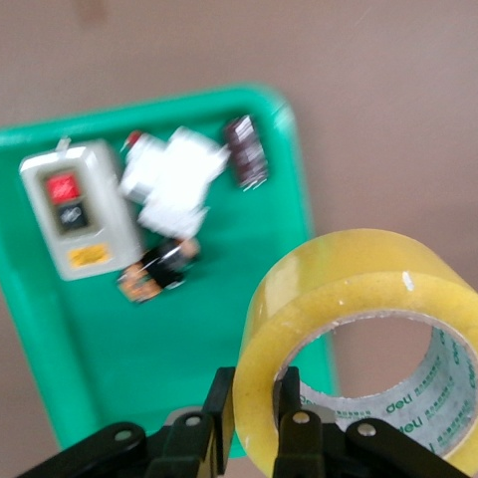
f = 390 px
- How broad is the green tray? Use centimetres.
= 26.2
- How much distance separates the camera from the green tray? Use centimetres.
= 37.3
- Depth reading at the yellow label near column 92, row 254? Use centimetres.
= 29.7
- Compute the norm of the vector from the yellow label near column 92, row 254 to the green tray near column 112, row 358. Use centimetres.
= 13.0
